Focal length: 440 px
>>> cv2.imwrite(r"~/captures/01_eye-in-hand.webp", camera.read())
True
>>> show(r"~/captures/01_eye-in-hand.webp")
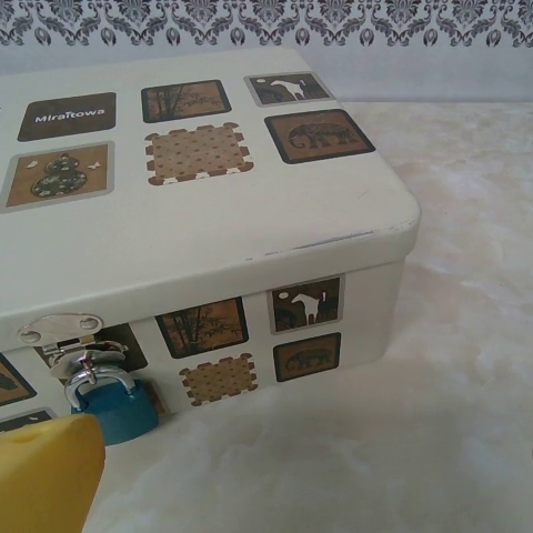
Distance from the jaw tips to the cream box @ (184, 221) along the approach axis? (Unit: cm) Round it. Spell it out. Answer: seven centimetres
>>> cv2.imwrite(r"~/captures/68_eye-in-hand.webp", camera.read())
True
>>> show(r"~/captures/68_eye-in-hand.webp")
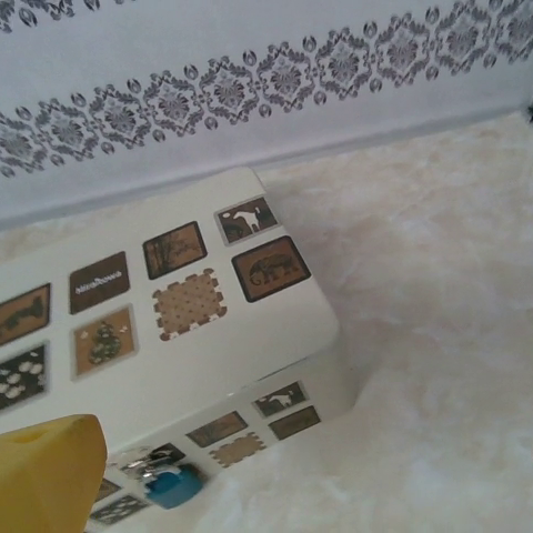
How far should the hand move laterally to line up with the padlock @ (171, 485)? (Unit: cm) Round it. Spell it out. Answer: left by eight centimetres
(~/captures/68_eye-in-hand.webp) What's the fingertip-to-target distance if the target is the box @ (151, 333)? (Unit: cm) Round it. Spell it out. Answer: seventeen centimetres
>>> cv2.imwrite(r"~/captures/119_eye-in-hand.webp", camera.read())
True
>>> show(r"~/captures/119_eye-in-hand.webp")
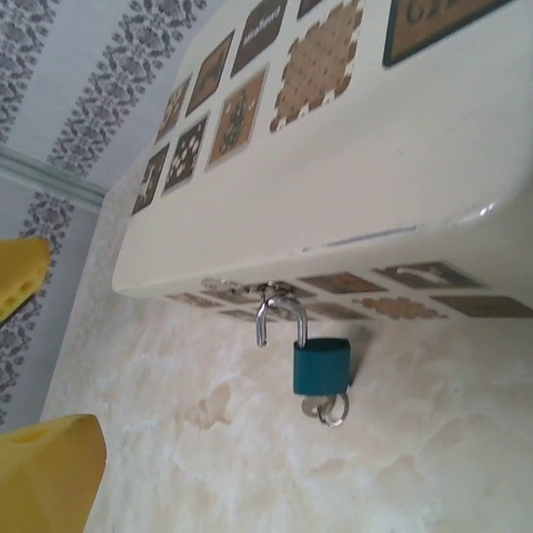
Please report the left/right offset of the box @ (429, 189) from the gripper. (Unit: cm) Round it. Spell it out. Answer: right by two centimetres
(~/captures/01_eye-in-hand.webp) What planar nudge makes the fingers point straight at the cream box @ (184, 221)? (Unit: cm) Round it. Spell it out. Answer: left by four centimetres / up by two centimetres
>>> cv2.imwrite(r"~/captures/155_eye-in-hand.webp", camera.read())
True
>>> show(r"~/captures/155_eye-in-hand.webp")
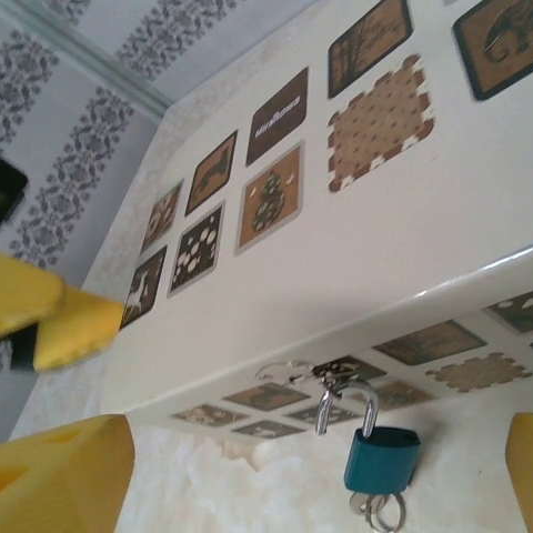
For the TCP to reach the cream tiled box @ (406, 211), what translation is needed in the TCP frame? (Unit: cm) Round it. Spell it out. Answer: right by two centimetres / up by four centimetres / forward by four centimetres
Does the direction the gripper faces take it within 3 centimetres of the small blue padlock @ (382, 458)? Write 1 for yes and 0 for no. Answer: 0
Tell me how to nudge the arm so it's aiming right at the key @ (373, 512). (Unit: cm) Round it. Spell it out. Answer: right by two centimetres / down by nine centimetres
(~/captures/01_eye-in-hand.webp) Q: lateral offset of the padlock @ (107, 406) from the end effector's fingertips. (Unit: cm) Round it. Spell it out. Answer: left by seven centimetres
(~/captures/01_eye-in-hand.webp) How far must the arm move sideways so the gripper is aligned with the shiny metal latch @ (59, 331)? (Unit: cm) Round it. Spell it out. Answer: left by eight centimetres
